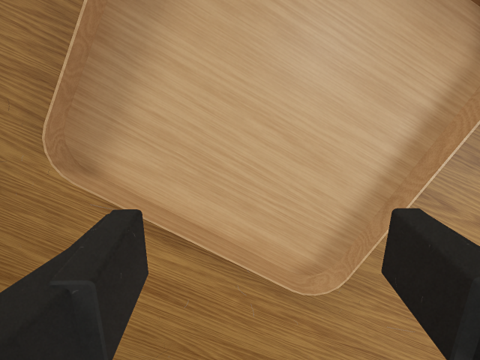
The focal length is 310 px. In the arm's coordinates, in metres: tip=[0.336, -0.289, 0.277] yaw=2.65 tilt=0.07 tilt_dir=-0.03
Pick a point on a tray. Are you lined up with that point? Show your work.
Tray: pixel (267, 121)
Going straight down, the gripper lands at: (257, 123)
Gap right in the picture: about 0.009 m
Gap up in the picture: about 0.002 m
Picture right, in the arm's axes = (cos(yaw), sin(yaw)) = (cos(2.65), sin(2.65)) = (-0.882, 0.472)
Picture up, in the arm's axes = (-sin(yaw), cos(yaw)) = (-0.472, -0.882)
Move = gap right * picture right + gap up * picture up = 0.009 * (-0.882, 0.472) + 0.002 * (-0.472, -0.882) = (-0.009, 0.002) m
Goal = tip + move = (0.336, -0.289) + (-0.009, 0.002) = (0.327, -0.287) m
Distance to move = sqrt((-0.009)^2 + 0.002^2) = 0.009 m
Lined up (within 0.02 m)? 0.009 < 0.02, so yes
